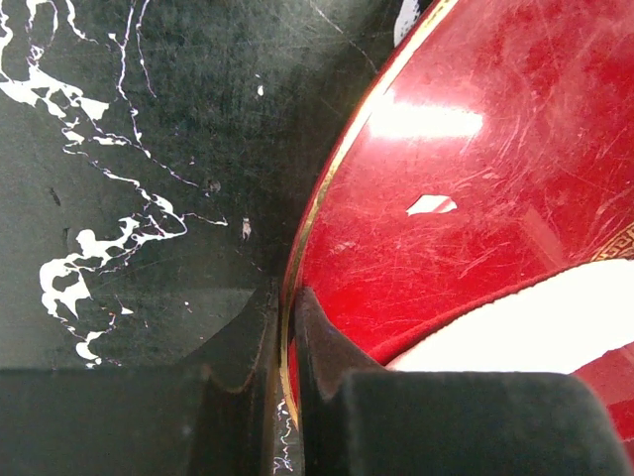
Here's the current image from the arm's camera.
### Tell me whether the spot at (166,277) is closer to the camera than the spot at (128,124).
no

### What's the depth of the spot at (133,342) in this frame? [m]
0.161 metres

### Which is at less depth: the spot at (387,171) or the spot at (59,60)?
the spot at (59,60)

